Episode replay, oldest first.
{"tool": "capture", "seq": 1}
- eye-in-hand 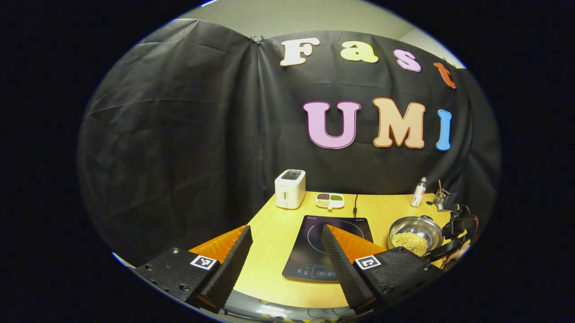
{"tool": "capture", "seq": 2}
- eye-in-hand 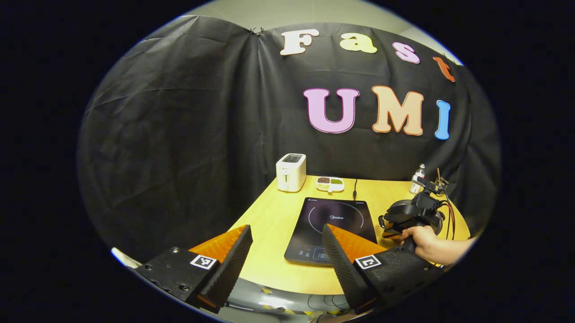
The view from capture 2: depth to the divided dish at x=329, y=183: 78.0 centimeters
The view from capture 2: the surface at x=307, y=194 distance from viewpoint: 70.0 centimeters
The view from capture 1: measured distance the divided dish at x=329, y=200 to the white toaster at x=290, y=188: 25.6 centimeters
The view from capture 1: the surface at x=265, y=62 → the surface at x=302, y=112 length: 53.9 centimeters
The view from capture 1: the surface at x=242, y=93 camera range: 71.8 centimeters
